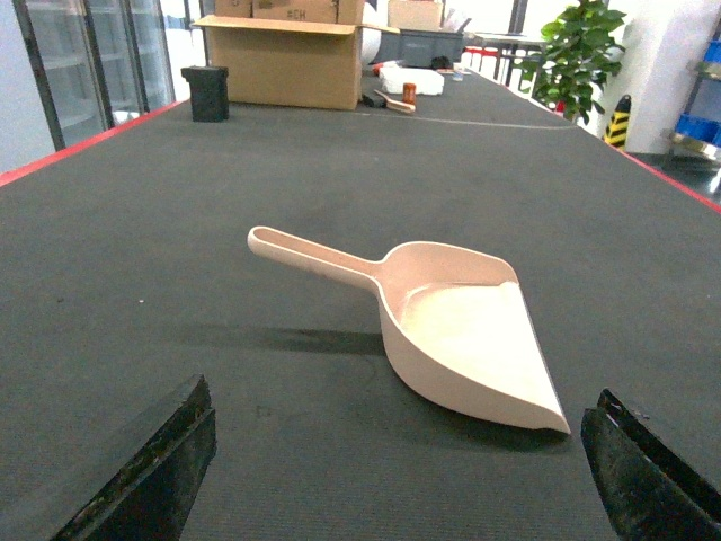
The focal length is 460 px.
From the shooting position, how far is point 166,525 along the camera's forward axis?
80 mm

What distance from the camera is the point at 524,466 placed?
311 millimetres

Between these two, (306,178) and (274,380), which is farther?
(306,178)

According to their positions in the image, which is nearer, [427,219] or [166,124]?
[427,219]

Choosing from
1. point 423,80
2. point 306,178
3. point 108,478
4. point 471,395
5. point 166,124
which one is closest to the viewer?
point 108,478

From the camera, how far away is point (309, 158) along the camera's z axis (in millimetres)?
1005

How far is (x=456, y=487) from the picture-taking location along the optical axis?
297mm

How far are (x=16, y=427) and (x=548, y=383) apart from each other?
405 mm

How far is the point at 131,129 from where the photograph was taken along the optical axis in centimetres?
125.6

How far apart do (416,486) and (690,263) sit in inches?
20.33

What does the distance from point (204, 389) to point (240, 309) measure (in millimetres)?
383

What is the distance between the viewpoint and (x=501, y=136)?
47.64 inches

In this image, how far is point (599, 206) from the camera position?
0.778m

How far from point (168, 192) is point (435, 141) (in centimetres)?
67.4

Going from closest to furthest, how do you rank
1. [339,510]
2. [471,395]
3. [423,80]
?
[339,510]
[471,395]
[423,80]

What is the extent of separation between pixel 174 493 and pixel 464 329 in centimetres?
38.1

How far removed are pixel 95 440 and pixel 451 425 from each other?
25.5cm

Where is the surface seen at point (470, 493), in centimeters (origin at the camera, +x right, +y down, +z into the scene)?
(6.5, 14.1, 29.3)

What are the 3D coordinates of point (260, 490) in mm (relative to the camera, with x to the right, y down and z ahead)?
(-71, 137, 289)

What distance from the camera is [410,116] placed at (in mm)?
1468

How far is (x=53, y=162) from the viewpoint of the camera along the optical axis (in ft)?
3.029

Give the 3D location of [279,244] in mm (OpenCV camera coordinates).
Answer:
(-85, -32, 422)

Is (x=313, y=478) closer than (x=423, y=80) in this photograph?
Yes
